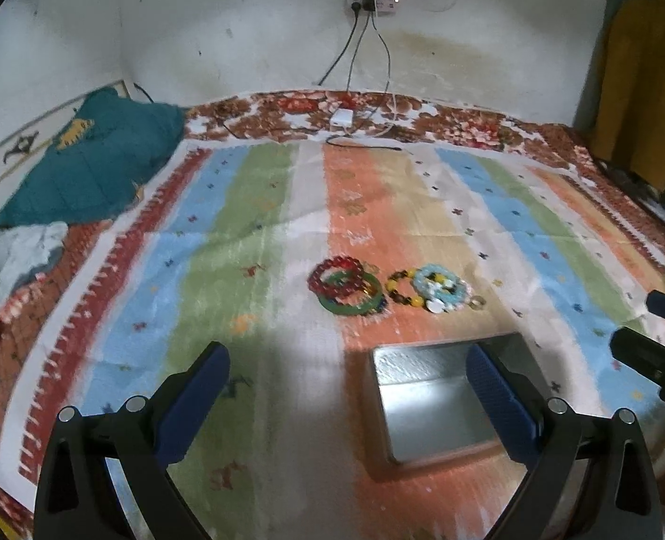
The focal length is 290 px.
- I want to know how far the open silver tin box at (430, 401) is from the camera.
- 23.6 cm.
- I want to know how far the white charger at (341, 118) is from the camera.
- 83.5 cm.
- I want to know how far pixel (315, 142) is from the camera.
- 69.9 cm.
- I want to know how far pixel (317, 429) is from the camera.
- 21.6 cm.
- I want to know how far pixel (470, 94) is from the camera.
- 92.1 cm.
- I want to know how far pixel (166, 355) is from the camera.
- 25.5 cm.
